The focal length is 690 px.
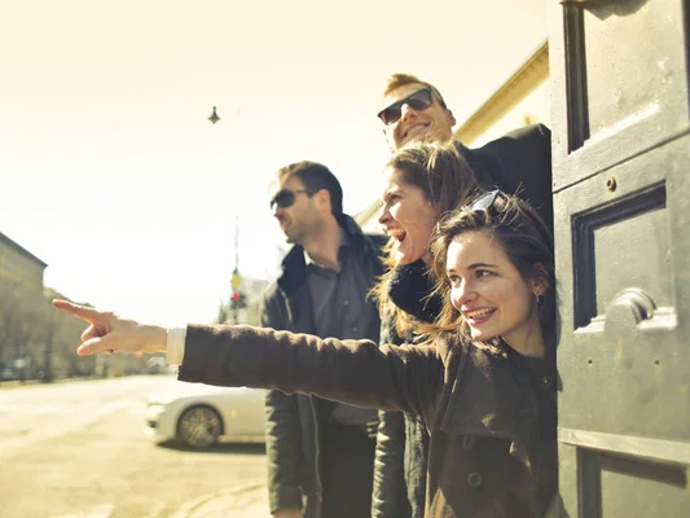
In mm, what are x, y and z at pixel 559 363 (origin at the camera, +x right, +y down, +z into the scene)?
(479, 233, 1548)

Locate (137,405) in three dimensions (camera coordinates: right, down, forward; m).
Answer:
(-6.31, 4.48, 20.91)

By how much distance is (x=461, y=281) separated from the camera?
6.10ft

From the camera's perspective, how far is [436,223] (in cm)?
218

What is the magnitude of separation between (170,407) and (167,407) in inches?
1.8

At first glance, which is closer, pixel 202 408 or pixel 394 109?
pixel 394 109

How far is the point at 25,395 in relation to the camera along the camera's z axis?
28486mm

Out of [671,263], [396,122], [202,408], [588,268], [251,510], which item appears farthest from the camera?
[202,408]

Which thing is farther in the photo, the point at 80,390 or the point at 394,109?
the point at 80,390

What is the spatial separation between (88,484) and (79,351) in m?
6.38

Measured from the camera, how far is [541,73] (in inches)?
205

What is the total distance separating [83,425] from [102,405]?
282 inches

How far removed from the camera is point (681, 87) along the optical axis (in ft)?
4.02

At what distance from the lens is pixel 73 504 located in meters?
6.56

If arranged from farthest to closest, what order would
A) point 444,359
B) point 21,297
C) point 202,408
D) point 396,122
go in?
point 21,297, point 202,408, point 396,122, point 444,359

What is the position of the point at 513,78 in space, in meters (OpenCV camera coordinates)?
(1.36, -1.46, 5.59)

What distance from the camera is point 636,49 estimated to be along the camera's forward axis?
139 centimetres

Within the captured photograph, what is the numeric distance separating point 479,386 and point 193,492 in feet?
20.0

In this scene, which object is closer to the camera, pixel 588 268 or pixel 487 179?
pixel 588 268

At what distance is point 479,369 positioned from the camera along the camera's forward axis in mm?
1821

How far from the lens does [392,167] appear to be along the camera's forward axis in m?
2.31

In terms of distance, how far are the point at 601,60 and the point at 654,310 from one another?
1.93ft

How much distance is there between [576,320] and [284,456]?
200 cm
